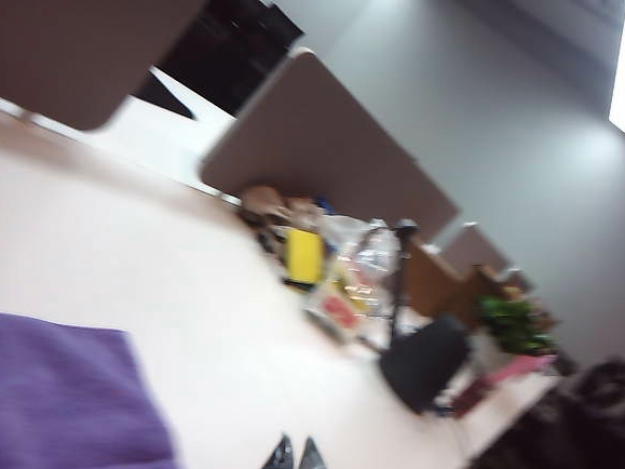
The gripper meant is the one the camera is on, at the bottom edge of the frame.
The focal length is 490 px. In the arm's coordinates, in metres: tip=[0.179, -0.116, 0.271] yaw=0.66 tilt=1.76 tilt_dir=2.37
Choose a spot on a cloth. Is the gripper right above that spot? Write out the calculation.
Cloth: at (65, 423)
Where the gripper would land: below the image
Offset right in the image ≈ -0.060 m
Offset up in the image ≈ 0.244 m
Image right, in the arm's axes = (cos(yaw), sin(yaw)) = (cos(0.66), sin(0.66)) = (0.790, 0.613)
Image up, in the arm's axes = (-sin(yaw), cos(yaw)) = (-0.613, 0.790)
Move = offset right · image right + offset up · image up = -0.060 · (0.790, 0.613) + 0.244 · (-0.613, 0.790) = (-0.197, 0.156) m
New position = tip + move = (0.179, -0.116) + (-0.197, 0.156) = (-0.018, 0.040) m
Length of the move = √((-0.197)² + 0.156²) = 0.251 m
Lined up (within 0.02 m)? 0.251 ≥ 0.02, so no
